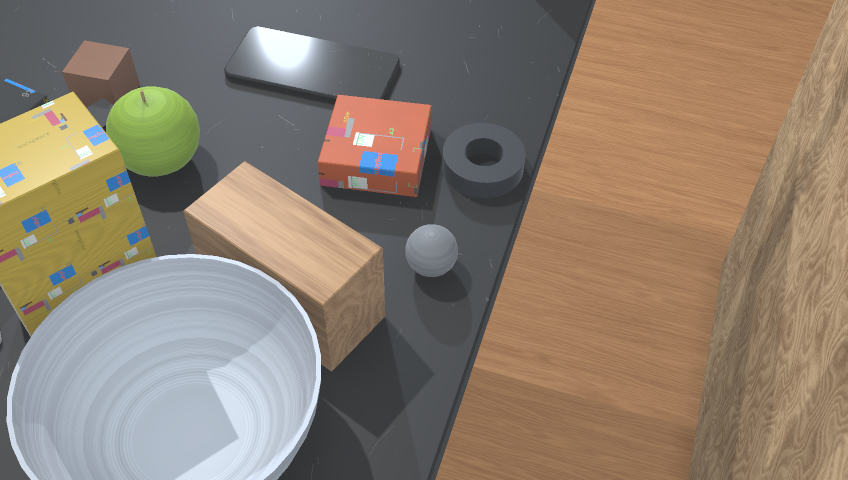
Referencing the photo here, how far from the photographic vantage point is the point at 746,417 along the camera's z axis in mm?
1135

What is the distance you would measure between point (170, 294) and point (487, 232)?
9.84 inches

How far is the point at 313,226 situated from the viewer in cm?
64.5

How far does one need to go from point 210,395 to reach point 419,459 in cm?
15.1

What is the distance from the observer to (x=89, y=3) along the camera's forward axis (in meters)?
0.924

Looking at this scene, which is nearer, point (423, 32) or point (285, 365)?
point (285, 365)

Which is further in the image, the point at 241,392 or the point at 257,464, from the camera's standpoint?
the point at 241,392

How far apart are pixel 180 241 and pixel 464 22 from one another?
356 millimetres

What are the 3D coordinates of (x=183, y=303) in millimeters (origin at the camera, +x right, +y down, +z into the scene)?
(-167, 44, 655)

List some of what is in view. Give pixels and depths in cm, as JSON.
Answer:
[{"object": "box", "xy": [375, 145], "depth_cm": 76.9}, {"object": "bowl", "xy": [167, 377], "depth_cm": 65.9}]

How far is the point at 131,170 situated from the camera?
760mm

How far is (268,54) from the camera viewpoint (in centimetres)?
86.8

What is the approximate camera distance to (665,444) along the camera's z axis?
4.926 ft

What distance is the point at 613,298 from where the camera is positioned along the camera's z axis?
1676mm

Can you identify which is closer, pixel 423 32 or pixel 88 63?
pixel 88 63

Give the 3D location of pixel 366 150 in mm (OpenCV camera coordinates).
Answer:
(-47, -72, 765)

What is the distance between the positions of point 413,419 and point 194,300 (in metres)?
0.172

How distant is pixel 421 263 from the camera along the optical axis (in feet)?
2.290
